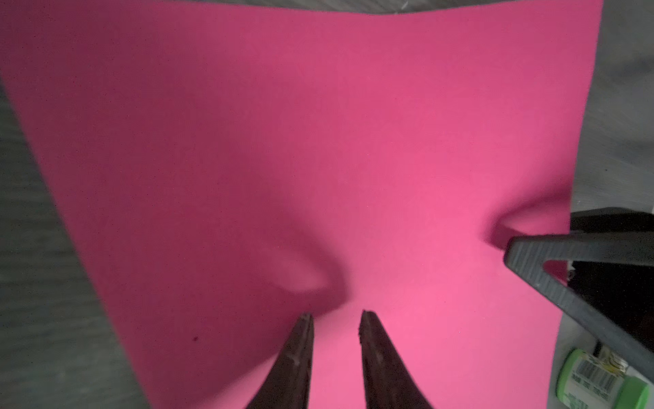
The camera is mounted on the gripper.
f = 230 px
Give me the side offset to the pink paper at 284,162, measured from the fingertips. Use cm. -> 1.7 centimetres left.
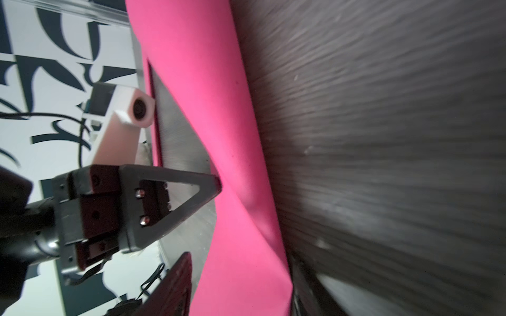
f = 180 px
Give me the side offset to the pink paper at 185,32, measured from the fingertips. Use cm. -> 3.3 centimetres left.
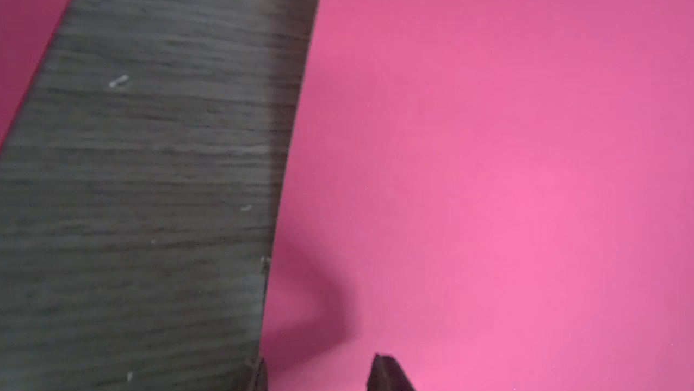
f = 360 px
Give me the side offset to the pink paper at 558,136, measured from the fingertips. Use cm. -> 6.9 centimetres right.
